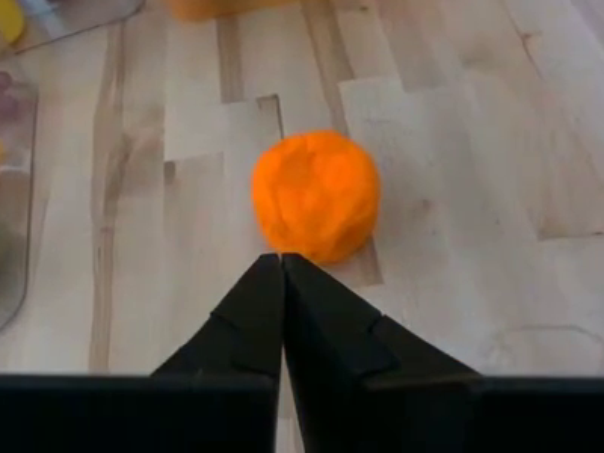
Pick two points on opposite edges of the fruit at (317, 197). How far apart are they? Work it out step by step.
Actual span ≈ 6.5 cm
Edges: (252, 197), (379, 197)
Span in pixels = 379 − 252 = 127 px
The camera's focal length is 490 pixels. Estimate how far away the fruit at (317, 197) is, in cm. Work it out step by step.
Depth = focal length × actual span / span in pixels = 490 × 6.5 / 127 = 25.1 cm
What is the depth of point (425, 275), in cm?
27.2
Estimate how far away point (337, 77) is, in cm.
36.1
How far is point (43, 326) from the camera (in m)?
0.303
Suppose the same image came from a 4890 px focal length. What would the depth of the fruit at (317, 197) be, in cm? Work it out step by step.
Depth = focal length × actual span / span in pixels = 4890 × 6.5 / 127 = 250.3 cm
